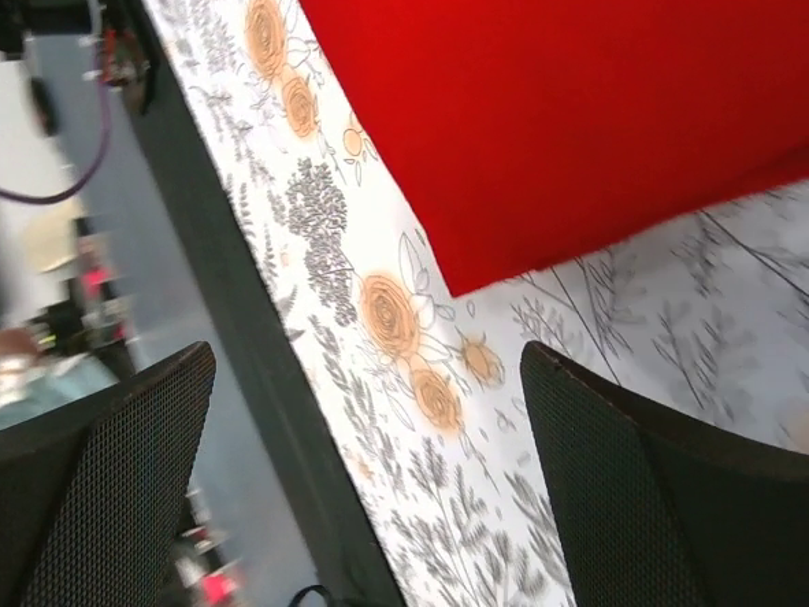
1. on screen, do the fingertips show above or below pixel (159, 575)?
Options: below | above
above
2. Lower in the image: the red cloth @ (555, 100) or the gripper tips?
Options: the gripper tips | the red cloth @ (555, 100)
the gripper tips
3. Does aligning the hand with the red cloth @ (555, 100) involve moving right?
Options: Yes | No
Yes
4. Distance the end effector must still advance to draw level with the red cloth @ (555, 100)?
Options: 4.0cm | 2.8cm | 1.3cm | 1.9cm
4.0cm
